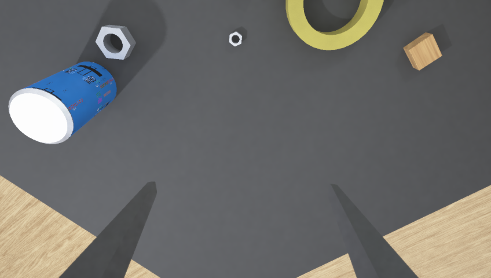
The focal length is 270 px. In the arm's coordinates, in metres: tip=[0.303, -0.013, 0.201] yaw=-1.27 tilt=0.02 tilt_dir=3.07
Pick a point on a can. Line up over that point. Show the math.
Can: pixel (62, 102)
Where the gripper would land: (245, 63)
Gap right in the image ≈ -0.192 m
Gap up in the image ≈ -0.015 m
Image right, in the arm's axes = (cos(yaw), sin(yaw)) = (cos(-1.27), sin(-1.27)) = (0.296, -0.955)
Image up, in the arm's axes = (-sin(yaw), cos(yaw)) = (0.955, 0.296)
Move = gap right × image right + gap up × image up = -0.192 × (0.296, -0.955) + (-0.015) × (0.955, 0.296) = (-0.071, 0.179) m
New position = tip + move = (0.303, -0.013) + (-0.071, 0.179) = (0.232, 0.166) m
Length of the move = √((-0.071)² + 0.179²) = 0.193 m
Lined up before moving (within 0.02 m)? 0.193 ≥ 0.02, so no
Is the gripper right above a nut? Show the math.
Nut: pixel (232, 41)
Where the gripper would land: (245, 63)
Gap right in the image ≈ -0.018 m
Gap up in the image ≈ 0.030 m
Image right, in the arm's axes = (cos(yaw), sin(yaw)) = (cos(-1.27), sin(-1.27)) = (0.296, -0.955)
Image up, in the arm's axes = (-sin(yaw), cos(yaw)) = (0.955, 0.296)
Move = gap right × image right + gap up × image up = -0.018 × (0.296, -0.955) + 0.030 × (0.955, 0.296) = (0.023, 0.026) m
New position = tip + move = (0.303, -0.013) + (0.023, 0.026) = (0.326, 0.013) m
Length of the move = √(0.023² + 0.026²) = 0.035 m
Lined up (within 0.02 m)? 0.035 ≥ 0.02, so no
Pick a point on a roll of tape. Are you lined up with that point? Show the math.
Roll of tape: pixel (338, 36)
Where the gripper would land: (245, 63)
Gap right in the image ≈ 0.115 m
Gap up in the image ≈ 0.041 m
Image right, in the arm's axes = (cos(yaw), sin(yaw)) = (cos(-1.27), sin(-1.27)) = (0.296, -0.955)
Image up, in the arm's axes = (-sin(yaw), cos(yaw)) = (0.955, 0.296)
Move = gap right × image right + gap up × image up = 0.115 × (0.296, -0.955) + 0.041 × (0.955, 0.296) = (0.073, -0.098) m
New position = tip + move = (0.303, -0.013) + (0.073, -0.098) = (0.376, -0.111) m
Length of the move = √(0.073² + (-0.098)²) = 0.122 m
Lined up (within 0.02 m)? 0.122 ≥ 0.02, so no
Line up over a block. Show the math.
Block: pixel (422, 51)
Where the gripper would land: (245, 63)
Gap right in the image ≈ 0.231 m
Gap up in the image ≈ 0.023 m
Image right, in the arm's axes = (cos(yaw), sin(yaw)) = (cos(-1.27), sin(-1.27)) = (0.296, -0.955)
Image up, in the arm's axes = (-sin(yaw), cos(yaw)) = (0.955, 0.296)
Move = gap right × image right + gap up × image up = 0.231 × (0.296, -0.955) + 0.023 × (0.955, 0.296) = (0.090, -0.214) m
New position = tip + move = (0.303, -0.013) + (0.090, -0.214) = (0.393, -0.227) m
Length of the move = √(0.090² + (-0.214)²) = 0.232 m
Lined up before moving (within 0.02 m)? 0.232 ≥ 0.02, so no
